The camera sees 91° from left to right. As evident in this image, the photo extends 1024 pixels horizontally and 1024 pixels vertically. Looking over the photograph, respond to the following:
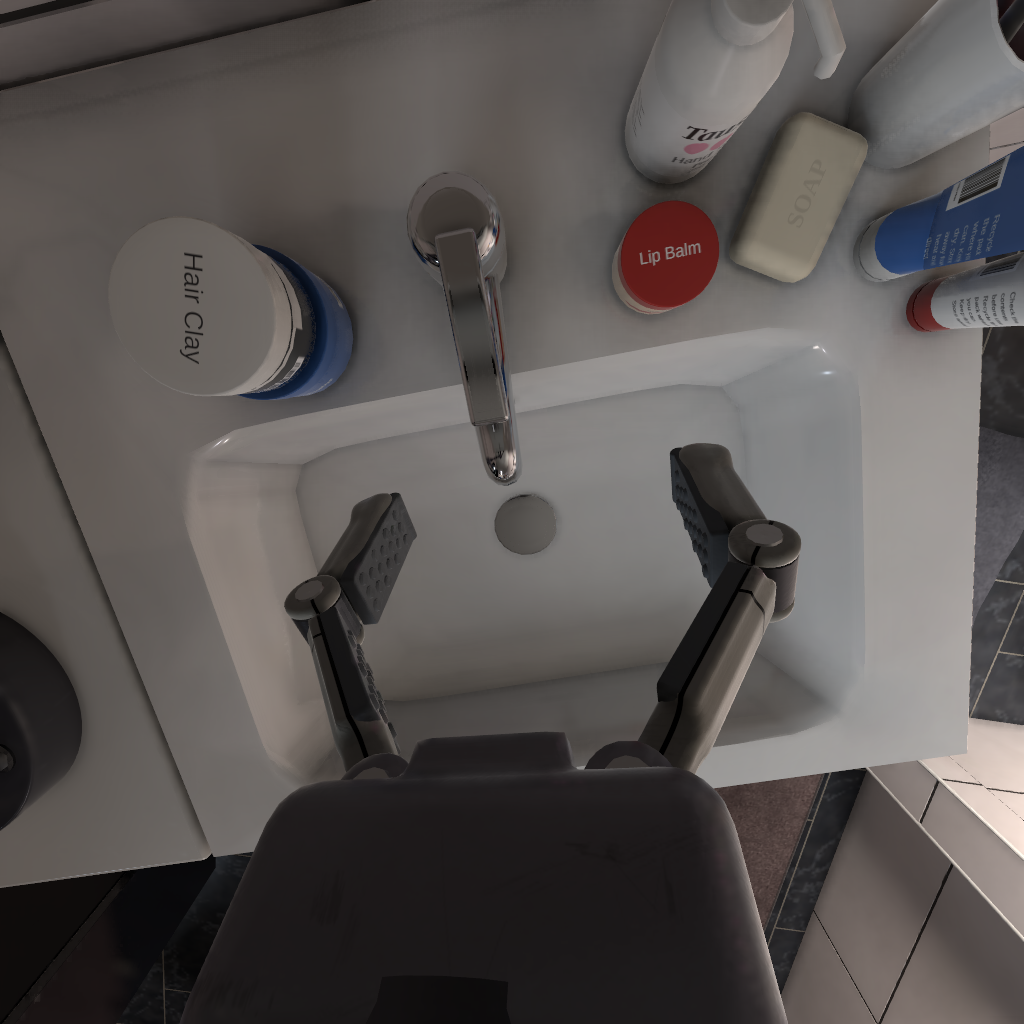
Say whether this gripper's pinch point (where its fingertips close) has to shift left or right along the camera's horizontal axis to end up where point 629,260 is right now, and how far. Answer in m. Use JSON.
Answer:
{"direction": "right", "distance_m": 0.062}

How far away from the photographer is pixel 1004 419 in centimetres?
117.4

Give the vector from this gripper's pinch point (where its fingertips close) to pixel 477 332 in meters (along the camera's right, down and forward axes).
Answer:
(-0.022, -0.086, 0.109)

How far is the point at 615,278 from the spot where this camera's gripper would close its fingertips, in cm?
24.0

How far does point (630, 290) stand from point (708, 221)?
0.05m

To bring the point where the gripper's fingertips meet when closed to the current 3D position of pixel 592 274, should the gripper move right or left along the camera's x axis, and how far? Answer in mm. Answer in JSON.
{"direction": "right", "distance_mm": 47}

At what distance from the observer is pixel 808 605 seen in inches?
16.40

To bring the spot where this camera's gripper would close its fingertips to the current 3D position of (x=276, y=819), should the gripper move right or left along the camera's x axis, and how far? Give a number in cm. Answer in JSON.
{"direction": "left", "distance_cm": 3.3}

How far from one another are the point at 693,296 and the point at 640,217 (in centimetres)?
5.3

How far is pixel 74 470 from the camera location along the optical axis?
0.36 meters

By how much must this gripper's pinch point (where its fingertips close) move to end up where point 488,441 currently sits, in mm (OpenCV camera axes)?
(-18, -39, 149)

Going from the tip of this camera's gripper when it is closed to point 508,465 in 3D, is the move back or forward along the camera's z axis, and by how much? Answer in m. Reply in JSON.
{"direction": "forward", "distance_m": 0.151}

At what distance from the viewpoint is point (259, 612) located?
1.362ft

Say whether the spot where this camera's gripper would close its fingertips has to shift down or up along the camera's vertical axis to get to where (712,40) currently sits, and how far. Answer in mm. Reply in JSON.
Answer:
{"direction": "up", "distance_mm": 196}

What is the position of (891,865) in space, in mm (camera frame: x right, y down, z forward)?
(978, 911, 1284)

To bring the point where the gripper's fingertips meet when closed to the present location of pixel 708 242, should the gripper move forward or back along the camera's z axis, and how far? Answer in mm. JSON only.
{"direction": "forward", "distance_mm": 153}

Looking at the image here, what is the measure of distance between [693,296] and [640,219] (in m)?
0.05

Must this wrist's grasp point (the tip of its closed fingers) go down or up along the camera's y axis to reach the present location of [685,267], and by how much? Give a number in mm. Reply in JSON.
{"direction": "up", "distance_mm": 140}

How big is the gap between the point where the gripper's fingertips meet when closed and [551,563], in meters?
0.36

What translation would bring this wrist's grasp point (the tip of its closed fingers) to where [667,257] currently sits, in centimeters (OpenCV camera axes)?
(8.3, -14.5, 15.5)
